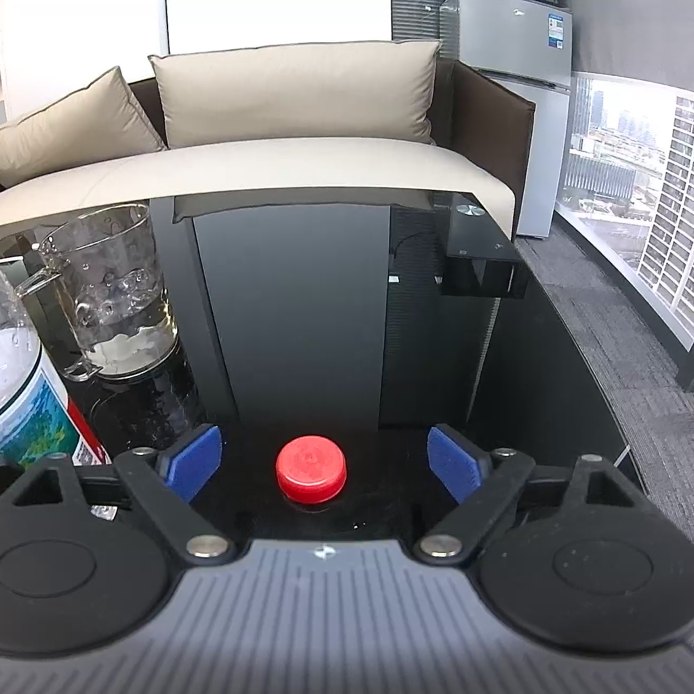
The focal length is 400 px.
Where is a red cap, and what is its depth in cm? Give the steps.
Location: (311, 475)
Edge pixels: (274, 470), (347, 470)
Apparent span = 347 - 274 = 73 px
Physical span ≈ 3.5 cm
Distance = focal length × physical span / apparent span = 400 × 3.5 / 73 = 19.2 cm
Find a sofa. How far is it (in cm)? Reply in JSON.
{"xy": [275, 159], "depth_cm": 90.3}
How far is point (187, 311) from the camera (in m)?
0.324
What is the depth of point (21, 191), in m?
1.104
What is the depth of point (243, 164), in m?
0.885
